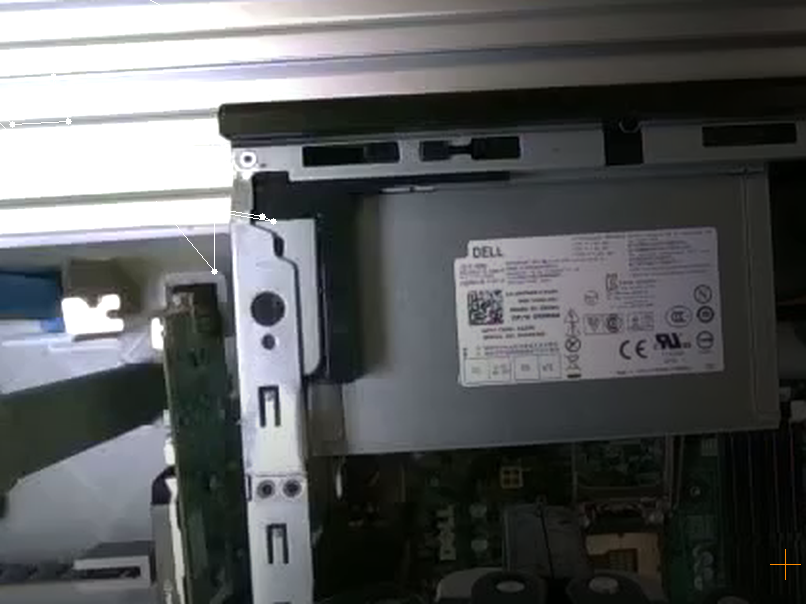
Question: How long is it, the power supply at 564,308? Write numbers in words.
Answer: five inches

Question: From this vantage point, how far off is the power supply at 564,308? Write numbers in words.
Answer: nine inches

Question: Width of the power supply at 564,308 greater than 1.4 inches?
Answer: yes

